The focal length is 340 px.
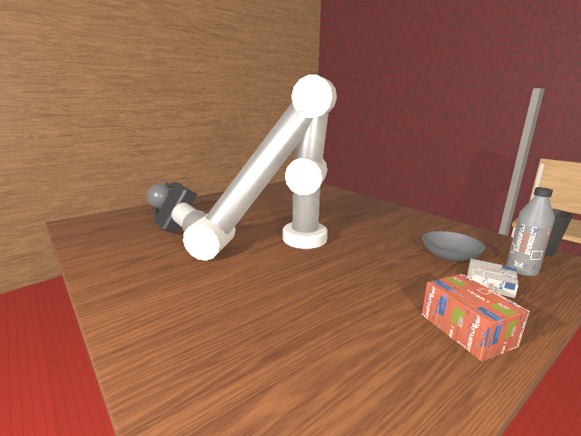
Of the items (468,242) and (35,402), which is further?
(35,402)

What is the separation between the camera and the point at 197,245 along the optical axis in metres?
0.754

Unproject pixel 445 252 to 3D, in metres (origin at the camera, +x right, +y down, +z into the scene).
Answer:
(0.343, 0.078, 0.754)

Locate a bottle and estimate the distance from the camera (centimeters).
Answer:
(532, 233), 69.8 centimeters

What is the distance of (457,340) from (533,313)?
0.187 m

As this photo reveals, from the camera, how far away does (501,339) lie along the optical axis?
0.487 metres

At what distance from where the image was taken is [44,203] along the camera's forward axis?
7.428 feet

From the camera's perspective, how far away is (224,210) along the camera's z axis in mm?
754

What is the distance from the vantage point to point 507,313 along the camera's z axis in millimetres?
485

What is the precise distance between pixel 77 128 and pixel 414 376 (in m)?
2.569

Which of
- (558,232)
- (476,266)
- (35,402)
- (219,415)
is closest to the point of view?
(219,415)

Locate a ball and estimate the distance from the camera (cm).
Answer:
[158, 194], 90.9 cm

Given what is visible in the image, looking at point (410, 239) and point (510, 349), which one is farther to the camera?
point (410, 239)

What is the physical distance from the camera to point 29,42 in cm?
201.0

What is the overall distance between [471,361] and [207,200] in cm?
95.0

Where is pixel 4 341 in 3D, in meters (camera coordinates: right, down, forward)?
(-1.506, 0.654, 1.791)

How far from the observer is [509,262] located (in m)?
0.749

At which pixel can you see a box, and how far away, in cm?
(494, 277), 65.8 cm

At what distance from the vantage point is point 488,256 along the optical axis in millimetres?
811

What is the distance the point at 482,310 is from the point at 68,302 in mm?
2376
